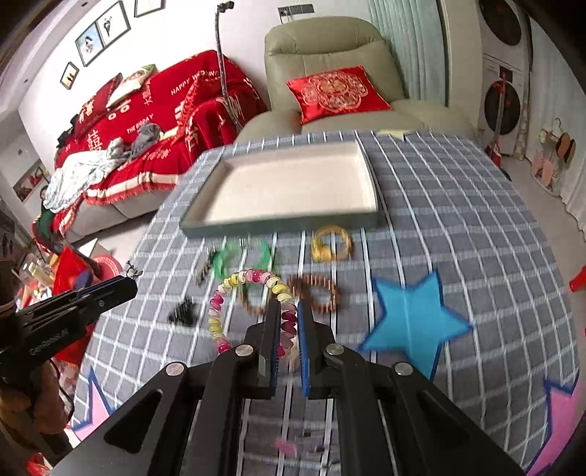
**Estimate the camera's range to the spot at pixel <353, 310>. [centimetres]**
21.9 cm

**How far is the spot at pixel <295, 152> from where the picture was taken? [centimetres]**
42.0 cm

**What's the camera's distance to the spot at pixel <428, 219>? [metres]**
0.268 m

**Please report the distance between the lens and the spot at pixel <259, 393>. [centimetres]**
6.1 cm

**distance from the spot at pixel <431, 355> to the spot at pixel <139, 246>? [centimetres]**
48.1 cm

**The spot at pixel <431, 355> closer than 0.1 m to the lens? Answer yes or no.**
no

